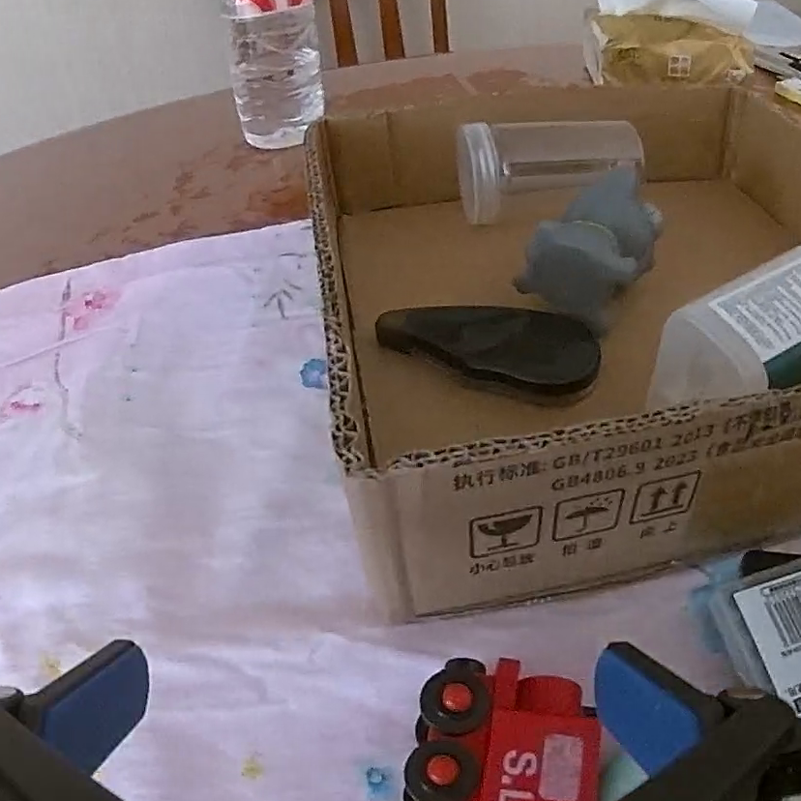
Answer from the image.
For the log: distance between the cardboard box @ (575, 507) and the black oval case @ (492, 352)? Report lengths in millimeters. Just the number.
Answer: 90
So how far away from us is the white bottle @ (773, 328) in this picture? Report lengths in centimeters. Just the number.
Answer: 18.9
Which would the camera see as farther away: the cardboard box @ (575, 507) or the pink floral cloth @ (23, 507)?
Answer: pink floral cloth
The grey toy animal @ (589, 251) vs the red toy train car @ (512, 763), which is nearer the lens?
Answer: red toy train car
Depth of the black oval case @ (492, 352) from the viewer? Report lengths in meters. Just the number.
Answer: 0.260
